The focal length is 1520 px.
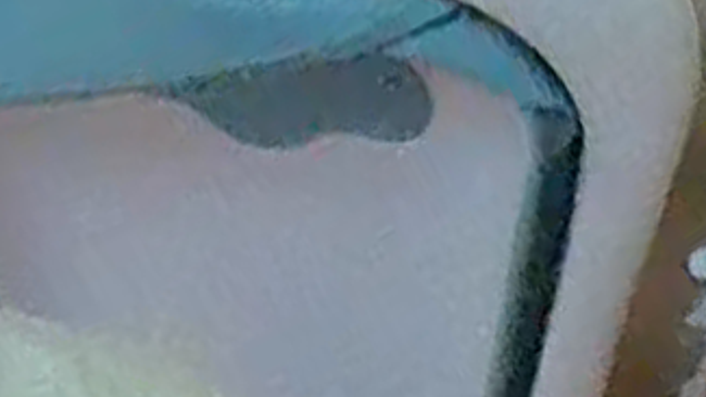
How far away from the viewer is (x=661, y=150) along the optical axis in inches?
34.83

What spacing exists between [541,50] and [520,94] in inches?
1.33

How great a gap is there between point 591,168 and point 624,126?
34 millimetres

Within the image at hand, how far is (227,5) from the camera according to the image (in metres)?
0.78

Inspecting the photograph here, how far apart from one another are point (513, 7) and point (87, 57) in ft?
0.74

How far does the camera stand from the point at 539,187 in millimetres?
910

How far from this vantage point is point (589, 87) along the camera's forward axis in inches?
33.75

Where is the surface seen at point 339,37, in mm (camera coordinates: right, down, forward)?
(-7, -85, 808)

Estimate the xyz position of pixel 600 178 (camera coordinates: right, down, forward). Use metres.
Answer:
(0.147, -0.012, 0.897)

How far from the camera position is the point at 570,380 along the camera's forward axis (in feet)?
3.19

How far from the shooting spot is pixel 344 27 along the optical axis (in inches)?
31.53

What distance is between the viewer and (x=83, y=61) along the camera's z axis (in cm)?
81.2

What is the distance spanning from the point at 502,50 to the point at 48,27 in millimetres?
243

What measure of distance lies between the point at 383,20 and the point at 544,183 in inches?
6.45

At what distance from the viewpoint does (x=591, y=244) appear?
3.033ft

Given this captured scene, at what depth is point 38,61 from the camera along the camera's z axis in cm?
81.3

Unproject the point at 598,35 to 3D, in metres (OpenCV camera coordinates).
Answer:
(0.134, -0.089, 0.830)
